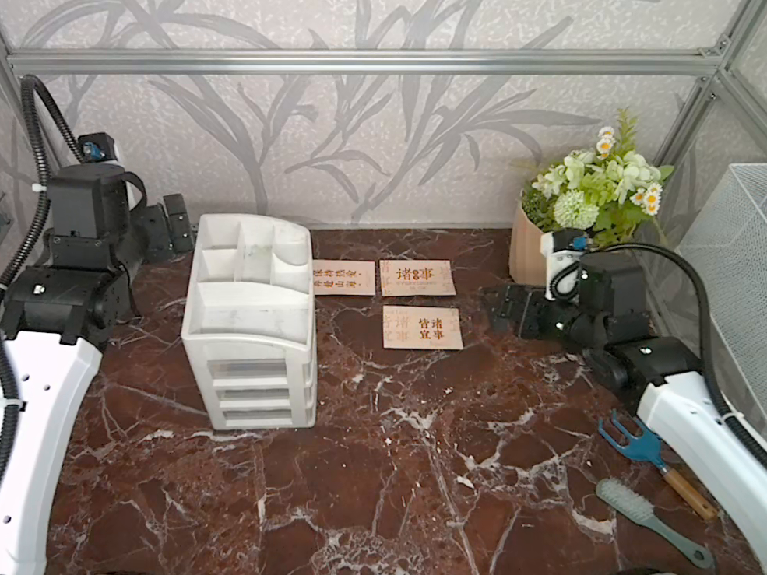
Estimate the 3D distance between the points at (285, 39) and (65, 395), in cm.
71.7
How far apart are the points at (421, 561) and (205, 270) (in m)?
0.528
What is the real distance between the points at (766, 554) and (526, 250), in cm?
65.0
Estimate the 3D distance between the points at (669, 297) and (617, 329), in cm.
65.9
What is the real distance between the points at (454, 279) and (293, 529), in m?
0.560
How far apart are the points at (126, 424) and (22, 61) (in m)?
0.627
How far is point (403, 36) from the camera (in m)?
0.955
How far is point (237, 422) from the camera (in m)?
0.933
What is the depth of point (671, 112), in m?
1.061
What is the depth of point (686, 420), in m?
0.516
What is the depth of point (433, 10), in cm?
92.3
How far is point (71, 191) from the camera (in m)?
0.485
